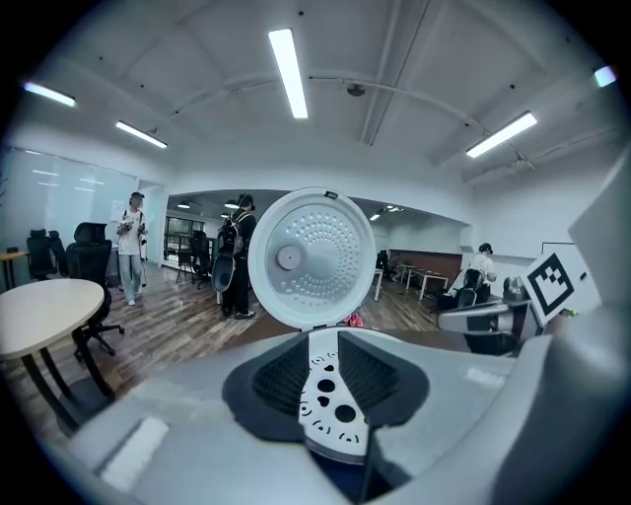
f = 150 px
1. How far back from the surface at column 327, row 280 is the surface at column 241, row 277 along the optical axis?
1.39 metres.
2. The surface at column 275, row 225 vs the surface at column 447, row 228: is the first one farther from the camera? Yes or no?
no
3. which is deeper the surface at column 317, row 122 or the surface at column 403, row 279
the surface at column 403, row 279
4. Can you tell how far the surface at column 377, row 171 is from the camera?
It's about 2.62 metres away.
5. What is the true 3D distance from the surface at column 377, row 171 to the surface at column 327, row 280?
3.14 metres or so.
6. What's the as-the-crow-flies distance from the surface at column 403, row 279 to the surface at column 447, row 228?
Roughly 2.51 metres.
